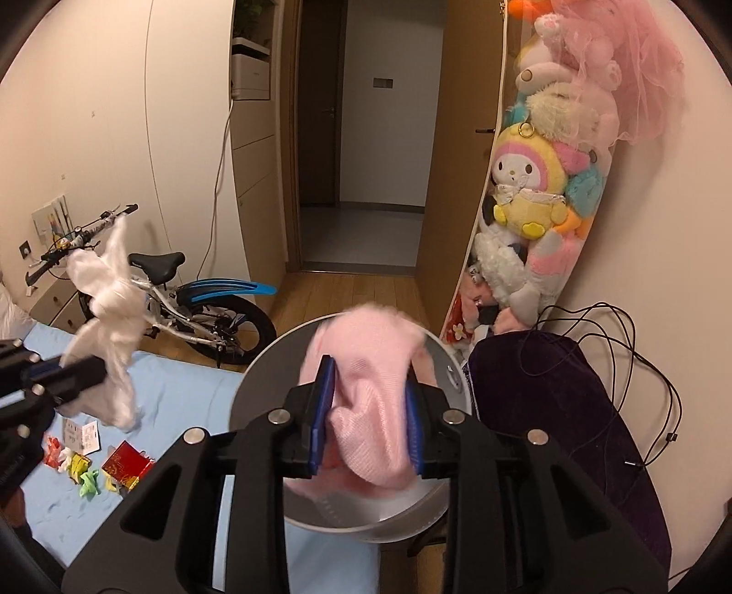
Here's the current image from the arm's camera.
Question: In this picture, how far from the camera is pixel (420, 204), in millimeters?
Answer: about 2738mm

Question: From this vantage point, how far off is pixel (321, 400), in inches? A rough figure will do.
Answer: about 3in

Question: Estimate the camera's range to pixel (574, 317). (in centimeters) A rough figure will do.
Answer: about 51cm

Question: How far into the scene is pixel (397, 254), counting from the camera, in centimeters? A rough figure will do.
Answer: about 205cm

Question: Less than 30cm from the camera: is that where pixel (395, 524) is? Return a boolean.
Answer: true

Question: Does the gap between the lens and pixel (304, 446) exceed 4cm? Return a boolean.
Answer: true

